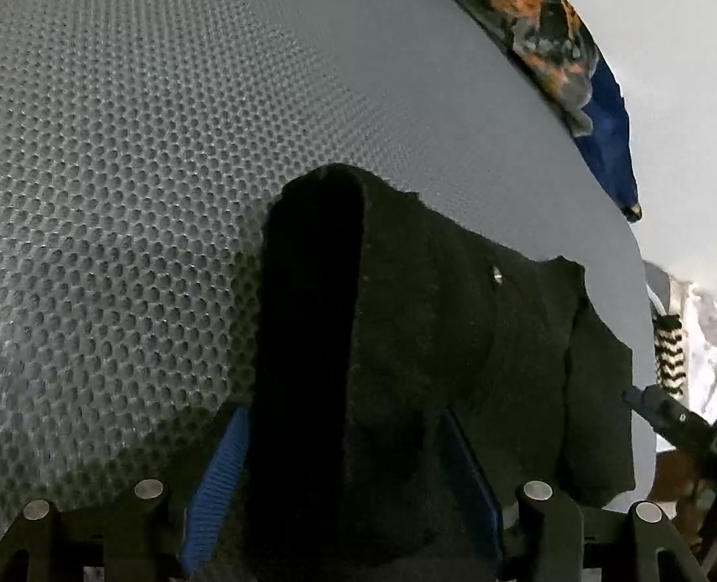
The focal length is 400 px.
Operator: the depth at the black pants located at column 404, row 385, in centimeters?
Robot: 11.6 centimeters
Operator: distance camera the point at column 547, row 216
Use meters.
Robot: 0.367 meters
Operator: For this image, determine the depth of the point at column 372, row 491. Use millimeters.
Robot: 101 millimeters
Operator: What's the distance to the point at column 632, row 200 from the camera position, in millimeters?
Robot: 700 millimeters
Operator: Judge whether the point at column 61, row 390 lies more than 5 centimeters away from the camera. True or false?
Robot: True
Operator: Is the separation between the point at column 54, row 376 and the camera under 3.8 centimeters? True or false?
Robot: False
